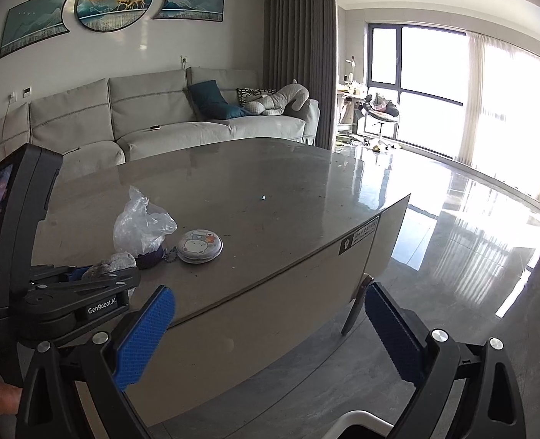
[INFO] the spot at [459, 123] z-depth (mm): 2370
[INFO] distance the spot at [116, 213] to the spot at [444, 281] (mm): 1102
[INFO] range to the spot at [276, 88] (mm): 2383
[INFO] distance the spot at [193, 142] to the spot at [276, 88] (mm): 1541
[INFO] proximity winner the spot at [362, 390] vs the spot at [338, 315]: spot at [362, 390]
[INFO] the spot at [193, 142] vs the spot at [116, 213] closest: spot at [116, 213]
[INFO] sensor-to-spot at [444, 281] distance (mm): 751
